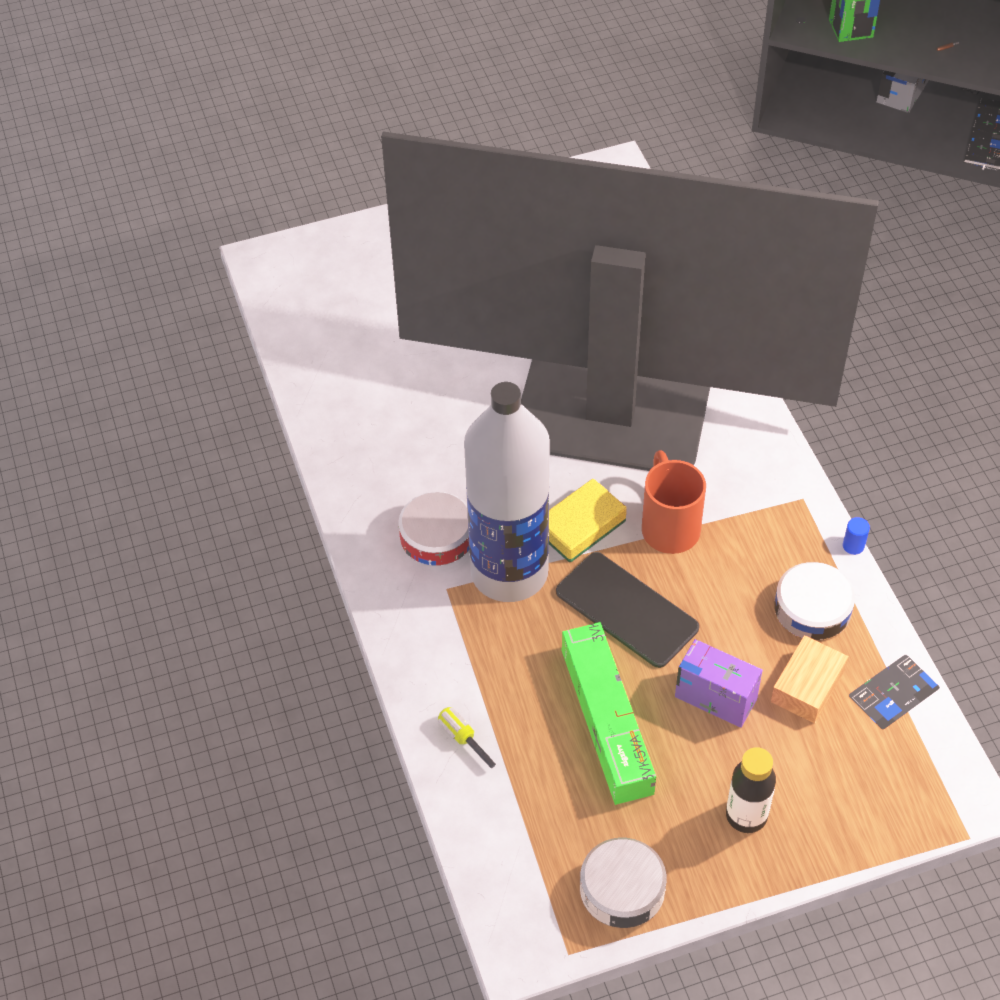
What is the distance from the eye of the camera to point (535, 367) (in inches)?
88.09

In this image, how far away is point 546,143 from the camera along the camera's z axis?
12.190 ft

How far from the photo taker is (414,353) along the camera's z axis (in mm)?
2267

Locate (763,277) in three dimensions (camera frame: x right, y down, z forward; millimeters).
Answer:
(283, -239, 1971)

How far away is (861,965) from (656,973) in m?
0.299

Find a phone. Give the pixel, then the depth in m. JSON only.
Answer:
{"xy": [628, 609], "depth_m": 2.029}

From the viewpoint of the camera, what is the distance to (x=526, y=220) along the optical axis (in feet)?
6.495

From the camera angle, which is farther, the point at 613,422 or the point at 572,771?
the point at 613,422

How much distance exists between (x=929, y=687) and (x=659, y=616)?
299 millimetres

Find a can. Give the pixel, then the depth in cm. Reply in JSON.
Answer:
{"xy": [622, 882], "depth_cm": 180.7}

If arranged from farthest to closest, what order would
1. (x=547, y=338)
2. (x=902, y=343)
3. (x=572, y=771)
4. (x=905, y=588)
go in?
1. (x=902, y=343)
2. (x=905, y=588)
3. (x=547, y=338)
4. (x=572, y=771)

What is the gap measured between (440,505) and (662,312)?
33.1 cm

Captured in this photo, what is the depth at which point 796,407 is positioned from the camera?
10.816ft

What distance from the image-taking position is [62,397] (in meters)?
3.338

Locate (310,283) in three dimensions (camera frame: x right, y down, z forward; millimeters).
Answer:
(-242, -276, 2340)

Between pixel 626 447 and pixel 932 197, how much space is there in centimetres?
169.2

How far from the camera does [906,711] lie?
1.955 metres

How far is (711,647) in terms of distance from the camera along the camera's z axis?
1934 millimetres

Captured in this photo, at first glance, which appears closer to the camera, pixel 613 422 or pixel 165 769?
pixel 613 422
